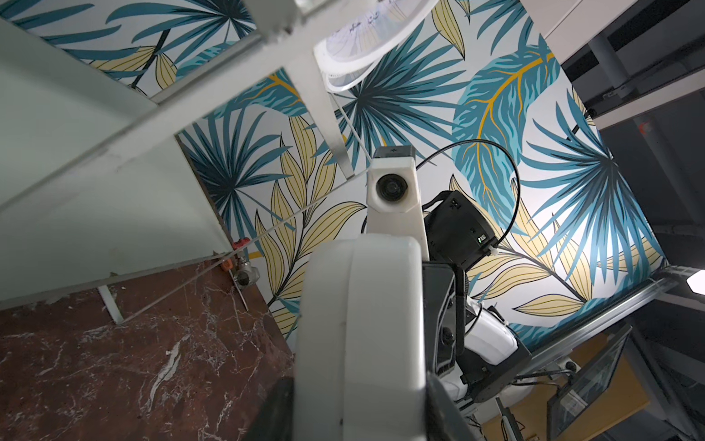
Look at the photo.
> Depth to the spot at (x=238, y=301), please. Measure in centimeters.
66.0cm
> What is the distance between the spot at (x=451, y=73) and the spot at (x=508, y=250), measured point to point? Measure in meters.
0.454m
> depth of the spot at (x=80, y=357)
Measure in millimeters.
321mm
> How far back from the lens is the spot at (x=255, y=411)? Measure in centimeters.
53.4cm
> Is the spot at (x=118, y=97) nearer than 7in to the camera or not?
nope
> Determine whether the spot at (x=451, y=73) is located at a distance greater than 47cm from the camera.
yep
